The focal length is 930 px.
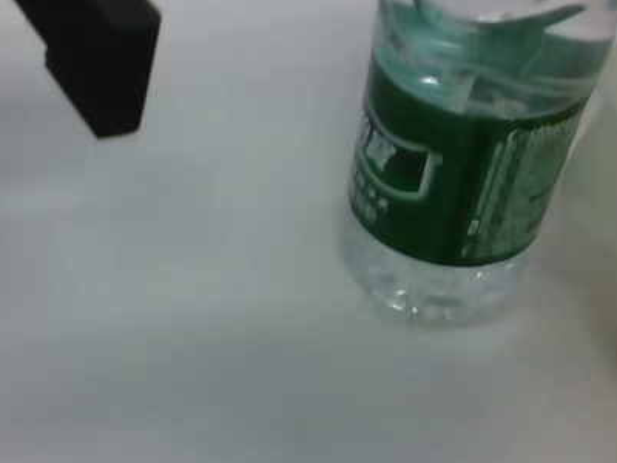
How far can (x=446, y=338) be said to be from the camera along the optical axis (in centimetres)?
28.8

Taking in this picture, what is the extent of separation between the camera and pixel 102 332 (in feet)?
0.905

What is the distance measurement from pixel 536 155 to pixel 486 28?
40mm

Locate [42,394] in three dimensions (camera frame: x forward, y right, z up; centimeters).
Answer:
(25.7, -7.5, -4.6)

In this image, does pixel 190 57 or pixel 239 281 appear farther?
pixel 190 57

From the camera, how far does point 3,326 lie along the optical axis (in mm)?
273

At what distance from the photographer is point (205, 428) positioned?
0.836 feet

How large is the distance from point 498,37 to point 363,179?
64 mm

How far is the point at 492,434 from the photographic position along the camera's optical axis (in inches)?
10.39

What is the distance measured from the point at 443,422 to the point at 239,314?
2.72 inches

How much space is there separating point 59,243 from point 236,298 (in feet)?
0.203

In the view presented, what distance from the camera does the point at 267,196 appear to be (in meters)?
0.327

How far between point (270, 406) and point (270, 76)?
0.536 ft

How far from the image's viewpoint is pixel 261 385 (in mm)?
268

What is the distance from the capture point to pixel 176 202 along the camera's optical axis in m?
0.321

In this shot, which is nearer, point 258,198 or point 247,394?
point 247,394

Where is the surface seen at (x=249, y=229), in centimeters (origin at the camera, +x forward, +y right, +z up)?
(31.5, -2.0, 0.1)

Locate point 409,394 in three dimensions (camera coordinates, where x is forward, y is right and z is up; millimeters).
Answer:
(271, 29, -47)

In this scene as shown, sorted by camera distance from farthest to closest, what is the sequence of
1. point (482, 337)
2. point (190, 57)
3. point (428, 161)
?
point (190, 57) → point (482, 337) → point (428, 161)

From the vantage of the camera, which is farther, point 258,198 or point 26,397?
point 258,198

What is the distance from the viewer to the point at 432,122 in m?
0.241

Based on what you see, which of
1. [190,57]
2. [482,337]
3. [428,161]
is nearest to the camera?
[428,161]

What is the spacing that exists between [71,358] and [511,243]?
0.429 feet
